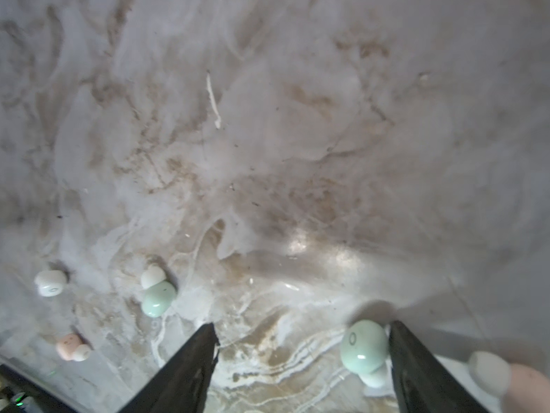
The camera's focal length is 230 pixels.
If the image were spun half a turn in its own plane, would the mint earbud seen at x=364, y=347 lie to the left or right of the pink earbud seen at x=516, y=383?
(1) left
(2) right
2
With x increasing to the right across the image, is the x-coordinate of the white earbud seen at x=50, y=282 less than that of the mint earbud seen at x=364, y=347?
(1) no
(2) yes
2
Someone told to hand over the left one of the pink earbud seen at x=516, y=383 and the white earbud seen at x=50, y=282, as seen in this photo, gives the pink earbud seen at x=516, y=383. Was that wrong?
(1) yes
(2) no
1
